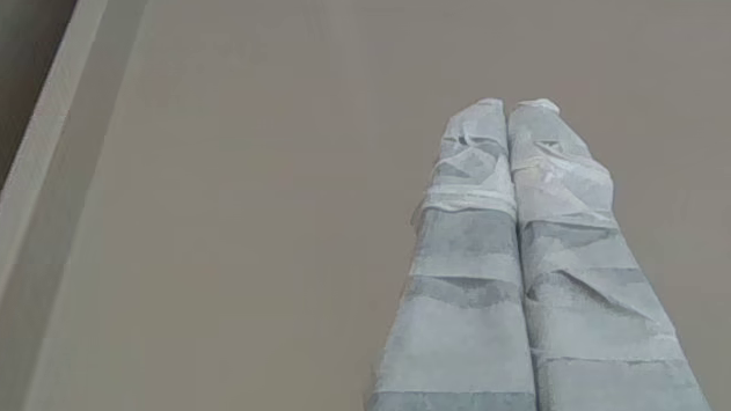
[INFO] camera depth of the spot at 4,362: 28.6 centimeters.
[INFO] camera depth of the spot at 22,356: 29.6 centimeters.
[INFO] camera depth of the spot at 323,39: 36.9 centimeters.
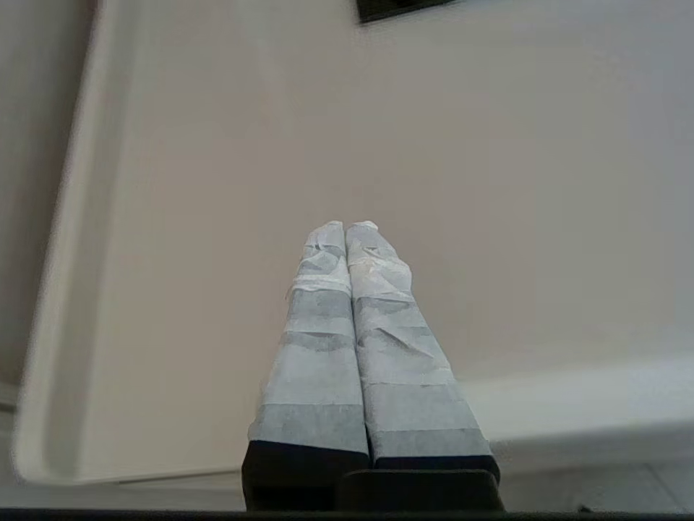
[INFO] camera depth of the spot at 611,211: 25.8 centimeters.
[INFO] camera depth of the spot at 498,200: 27.4 centimeters.
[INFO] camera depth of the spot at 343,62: 33.7 centimeters.
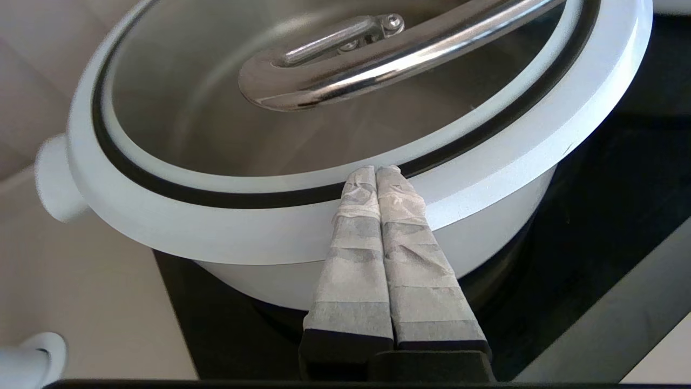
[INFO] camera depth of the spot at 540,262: 21.9 centimeters.
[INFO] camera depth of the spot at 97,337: 25.6 centimeters.
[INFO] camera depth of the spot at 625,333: 19.1 centimeters.
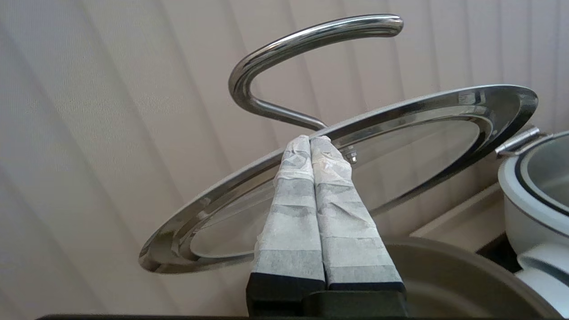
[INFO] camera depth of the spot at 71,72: 28.2 centimeters.
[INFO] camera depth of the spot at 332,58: 38.0 centimeters.
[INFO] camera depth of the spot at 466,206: 52.9 centimeters.
